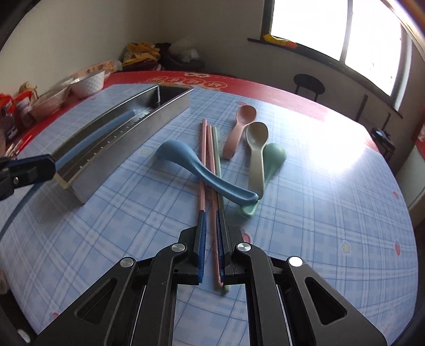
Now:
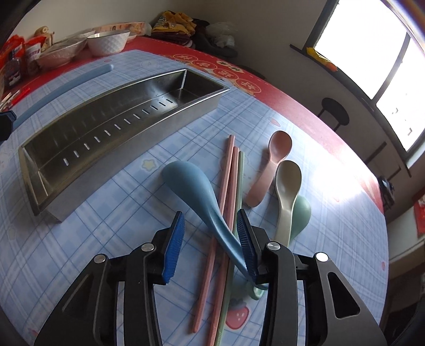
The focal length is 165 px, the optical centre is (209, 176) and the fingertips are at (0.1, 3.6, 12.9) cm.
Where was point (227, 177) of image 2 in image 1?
[204, 144]
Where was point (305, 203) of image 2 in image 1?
[277, 147]
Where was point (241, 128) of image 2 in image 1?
[212, 114]
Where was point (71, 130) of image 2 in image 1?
[80, 148]
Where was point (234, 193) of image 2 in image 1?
[212, 153]
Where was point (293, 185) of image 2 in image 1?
[261, 136]
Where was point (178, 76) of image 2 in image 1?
[153, 92]
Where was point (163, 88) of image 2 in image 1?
[144, 104]
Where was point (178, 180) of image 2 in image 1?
[166, 150]
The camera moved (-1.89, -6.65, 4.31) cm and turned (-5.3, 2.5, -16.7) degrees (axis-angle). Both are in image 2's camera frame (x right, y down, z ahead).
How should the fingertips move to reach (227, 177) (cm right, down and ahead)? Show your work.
Same point in image 1: (204, 144)
Lens distortion: small
Corrected for the turn = (204, 144) rotated by (5.3, -2.5, 16.7) degrees = (209, 127)
Parallax in y = 127 - 177 = -50 px
Pixels from centre = 127 - 176 = -49 px
Depth = (focal length * move down - pixels from centre * move ahead) / parallax = (165 * (-6.65) - (-49) * 4.31) / (-50) = (-1097.25 - (-211.19)) / (-50) = -886.06 / (-50) = 17.7 cm
Right of the camera = (x - centre x) * depth / focal length = (227 - 209) * 17.7 / 165 = 1.9 cm
Down from the camera = (y - centre y) * depth / focal length = (177 - 176) * 17.7 / 165 = 0.1 cm
Offset = (right, down, depth) - fingertips = (1.9, 0.1, 17.7) - (0.1, 3.6, 12.9) = (1.8, -3.5, 4.8) cm
Between the fingers? no
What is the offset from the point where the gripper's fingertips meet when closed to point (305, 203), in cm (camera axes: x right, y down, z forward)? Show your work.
Same point in image 1: (277, 147)
Lens distortion: too large to triangulate
Estimated depth: about 17.0 cm
Right of the camera: about 11.4 cm
Down from the camera: about 3.2 cm
Offset = (right, down, depth) - fingertips = (11.4, 3.2, 17.0) - (0.1, 3.6, 12.9) = (11.3, -0.4, 4.1) cm
Between the fingers? no
